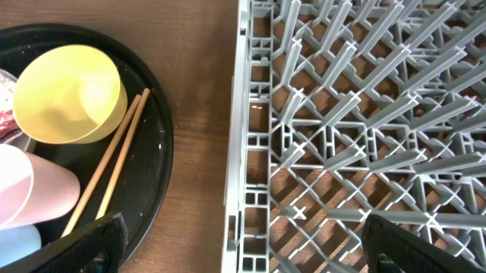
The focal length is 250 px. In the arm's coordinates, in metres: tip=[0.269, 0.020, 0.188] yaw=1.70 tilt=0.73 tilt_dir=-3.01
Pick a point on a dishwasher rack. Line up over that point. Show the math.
Dishwasher rack: at (358, 130)
Spot straight below the gripper: (240, 219)
Offset right in the image ≈ 0.145 m
Offset up in the image ≈ 0.103 m
Image right, in the arm's axes = (cos(yaw), sin(yaw)) = (cos(1.70), sin(1.70)) = (-0.129, 0.992)
Image up, in the arm's axes = (-sin(yaw), cos(yaw)) = (-0.992, -0.129)
Move = offset right * image right + offset up * image up = 0.145 * (-0.129, 0.992) + 0.103 * (-0.992, -0.129) = (-0.121, 0.131) m
Target = tip + move = (0.269, 0.020) + (-0.121, 0.131) = (0.148, 0.151) m
Distance to move = sqrt((-0.121)^2 + 0.131^2) = 0.178 m
Already lined up (within 0.02 m)? 0.178 >= 0.02, so no
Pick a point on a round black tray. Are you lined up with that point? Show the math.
Round black tray: at (26, 40)
Spot straight below the gripper: (240, 219)
Offset right in the image ≈ -0.302 m
Offset up in the image ≈ 0.230 m
Image right, in the arm's axes = (cos(yaw), sin(yaw)) = (cos(1.70), sin(1.70)) = (-0.129, 0.992)
Image up, in the arm's axes = (-sin(yaw), cos(yaw)) = (-0.992, -0.129)
Move = offset right * image right + offset up * image up = -0.302 * (-0.129, 0.992) + 0.230 * (-0.992, -0.129) = (-0.189, -0.329) m
Target = tip + move = (0.269, 0.020) + (-0.189, -0.329) = (0.080, -0.309) m
Distance to move = sqrt((-0.189)^2 + (-0.329)^2) = 0.379 m
Lined up (within 0.02 m)? 0.379 >= 0.02, so no
